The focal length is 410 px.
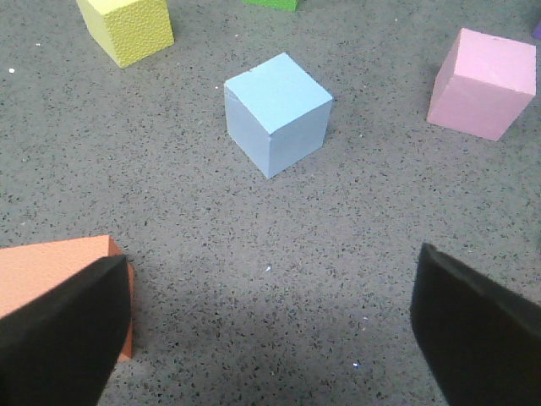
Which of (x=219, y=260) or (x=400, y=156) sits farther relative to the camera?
(x=400, y=156)

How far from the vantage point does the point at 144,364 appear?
263 mm

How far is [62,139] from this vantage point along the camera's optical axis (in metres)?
0.35

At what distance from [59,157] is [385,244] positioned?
27.0 centimetres

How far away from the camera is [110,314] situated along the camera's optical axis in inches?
3.58

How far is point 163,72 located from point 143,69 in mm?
19

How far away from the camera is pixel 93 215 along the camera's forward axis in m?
0.32

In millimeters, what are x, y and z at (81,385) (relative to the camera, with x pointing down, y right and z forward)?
(38, -36, 79)

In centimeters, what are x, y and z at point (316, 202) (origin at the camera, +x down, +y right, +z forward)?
(1.5, 3.6, 32.9)

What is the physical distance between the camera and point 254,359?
0.877ft

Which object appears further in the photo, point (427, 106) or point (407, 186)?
point (427, 106)

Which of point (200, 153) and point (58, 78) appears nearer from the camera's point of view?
point (200, 153)

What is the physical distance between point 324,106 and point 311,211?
0.08 m

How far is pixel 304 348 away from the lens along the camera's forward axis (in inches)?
10.70

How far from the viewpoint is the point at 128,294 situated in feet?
0.33

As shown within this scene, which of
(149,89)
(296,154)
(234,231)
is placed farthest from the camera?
(149,89)

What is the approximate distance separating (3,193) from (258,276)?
0.21m

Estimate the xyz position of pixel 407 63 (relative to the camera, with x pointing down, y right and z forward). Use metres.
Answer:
(-0.121, 0.137, 0.417)

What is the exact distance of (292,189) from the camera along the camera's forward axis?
335 millimetres

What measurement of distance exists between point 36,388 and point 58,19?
456mm

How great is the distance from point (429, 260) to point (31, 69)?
41.6cm

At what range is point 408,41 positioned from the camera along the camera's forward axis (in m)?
0.43

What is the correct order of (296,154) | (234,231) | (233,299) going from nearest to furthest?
(233,299)
(234,231)
(296,154)
